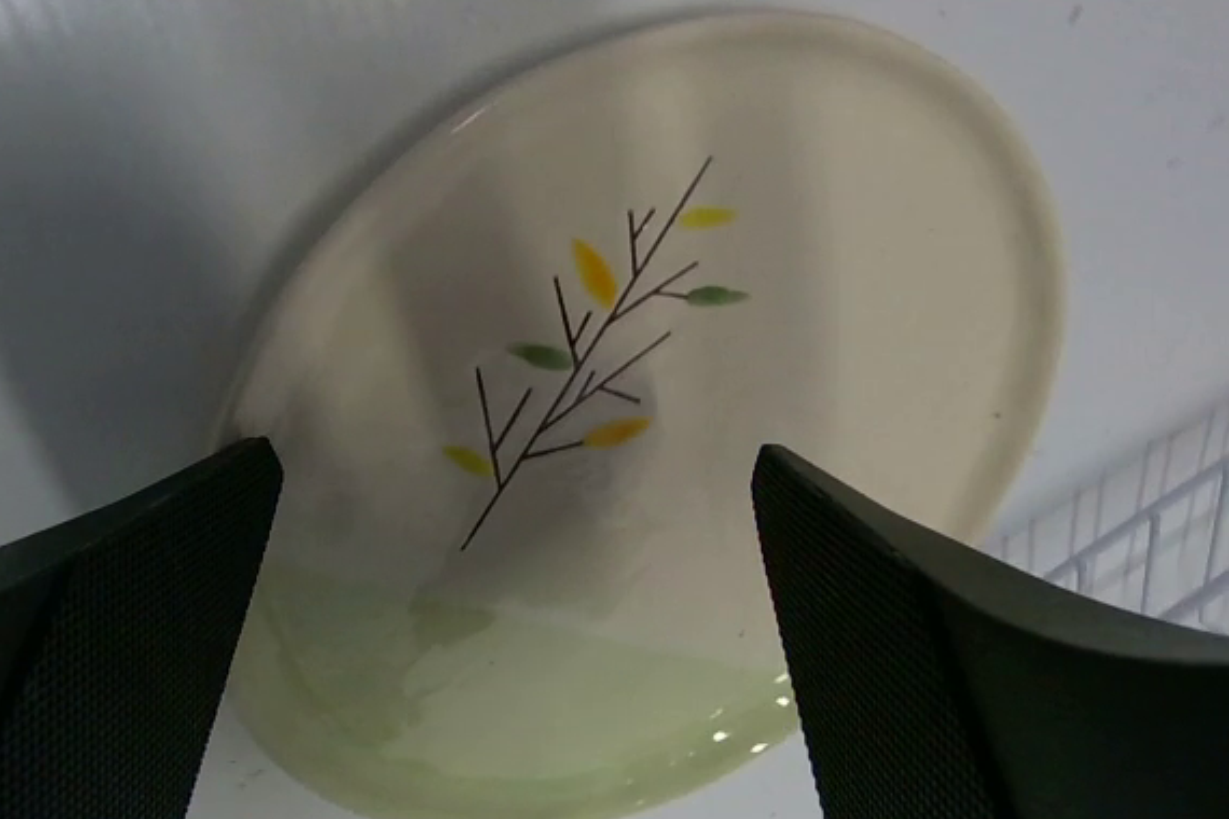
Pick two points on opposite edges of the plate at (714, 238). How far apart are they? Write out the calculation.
Physical span ≈ 20.7 cm
Edges: (285, 768), (954, 68)
Span in pixels = √((954 − 285)² + (768 − 68)²) = 968 px
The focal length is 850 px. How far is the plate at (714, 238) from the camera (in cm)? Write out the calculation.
Depth = focal length × physical span ÷ span in pixels = 850 × 20.7 ÷ 968 = 18.2 cm
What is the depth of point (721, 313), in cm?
17.6
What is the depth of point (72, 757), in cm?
8.7
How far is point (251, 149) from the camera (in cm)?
13.0
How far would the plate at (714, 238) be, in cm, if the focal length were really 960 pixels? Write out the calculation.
Depth = focal length × physical span ÷ span in pixels = 960 × 20.7 ÷ 968 = 20.5 cm
